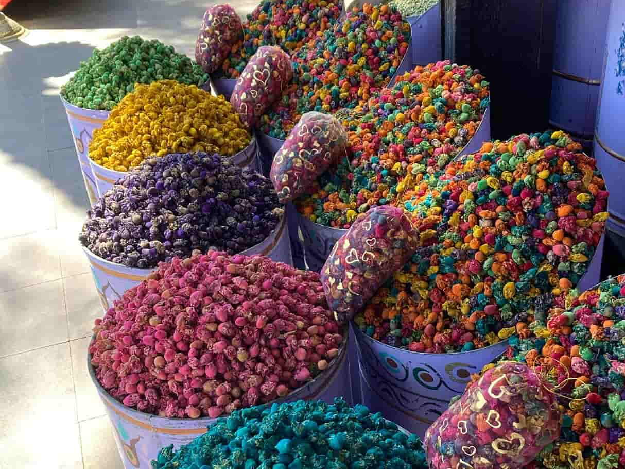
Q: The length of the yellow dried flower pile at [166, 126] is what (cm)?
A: The real-world length of the yellow dried flower pile at [166, 126] comes to approximately 30.9 cm.
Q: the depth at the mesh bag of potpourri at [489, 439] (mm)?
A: The mesh bag of potpourri at [489, 439] appears at a camera distance of 1356 mm.
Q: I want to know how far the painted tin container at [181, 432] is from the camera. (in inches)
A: The estimated depth of the painted tin container at [181, 432] from the camera is 64.6 in.
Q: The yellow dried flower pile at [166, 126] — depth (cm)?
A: Along the camera's viewing axis, the yellow dried flower pile at [166, 126] is 230.6 cm out.
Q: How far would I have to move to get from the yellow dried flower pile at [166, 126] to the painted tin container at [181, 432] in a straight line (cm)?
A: A straight line from the yellow dried flower pile at [166, 126] to the painted tin container at [181, 432] would be 88.3 cm long.
